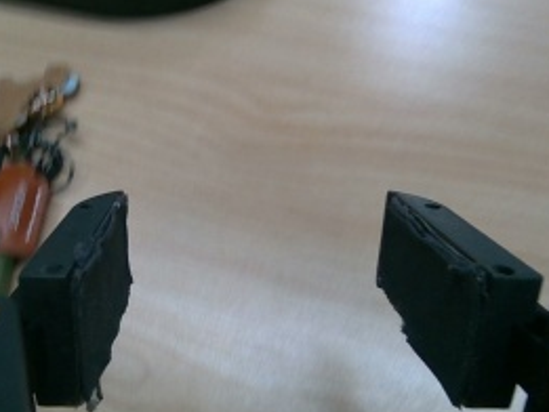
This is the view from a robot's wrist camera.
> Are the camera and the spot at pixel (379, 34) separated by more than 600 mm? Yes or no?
No
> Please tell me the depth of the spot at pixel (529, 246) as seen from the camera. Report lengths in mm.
167 mm
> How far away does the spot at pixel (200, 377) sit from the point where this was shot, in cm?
13.7 cm
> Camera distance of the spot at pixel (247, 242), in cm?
16.3 cm
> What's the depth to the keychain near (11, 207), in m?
0.153 m
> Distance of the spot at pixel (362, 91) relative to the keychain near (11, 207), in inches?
6.0 in
